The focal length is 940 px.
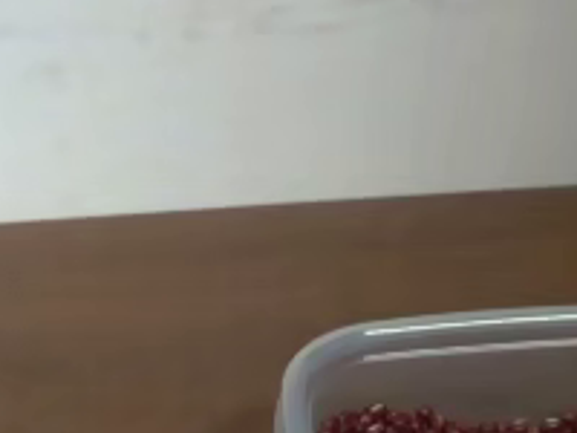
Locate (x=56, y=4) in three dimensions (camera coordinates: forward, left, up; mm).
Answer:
(570, 140, 126)

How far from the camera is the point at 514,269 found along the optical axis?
536 mm

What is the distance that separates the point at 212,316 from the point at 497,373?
0.195 metres

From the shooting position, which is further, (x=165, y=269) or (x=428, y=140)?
(x=428, y=140)

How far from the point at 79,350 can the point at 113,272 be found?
0.283 feet

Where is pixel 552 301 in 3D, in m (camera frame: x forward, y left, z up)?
(0.503, -0.138, -0.046)

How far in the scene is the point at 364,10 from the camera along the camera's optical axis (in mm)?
588

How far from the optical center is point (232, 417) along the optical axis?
16.25 inches

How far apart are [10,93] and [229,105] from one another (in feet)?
0.452

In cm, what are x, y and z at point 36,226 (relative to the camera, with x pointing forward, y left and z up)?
(61.3, 16.8, -0.7)

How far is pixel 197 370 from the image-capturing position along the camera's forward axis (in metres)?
0.449

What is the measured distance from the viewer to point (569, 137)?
0.631 m

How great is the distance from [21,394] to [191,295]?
0.119m

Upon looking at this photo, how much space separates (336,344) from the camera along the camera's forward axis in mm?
325

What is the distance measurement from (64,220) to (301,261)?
17.2 cm

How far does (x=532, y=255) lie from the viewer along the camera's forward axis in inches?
21.67

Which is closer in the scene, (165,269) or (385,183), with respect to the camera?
(165,269)

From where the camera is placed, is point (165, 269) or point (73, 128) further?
point (73, 128)

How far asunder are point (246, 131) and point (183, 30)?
0.246ft

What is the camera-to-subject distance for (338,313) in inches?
19.54

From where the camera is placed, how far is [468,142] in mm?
627
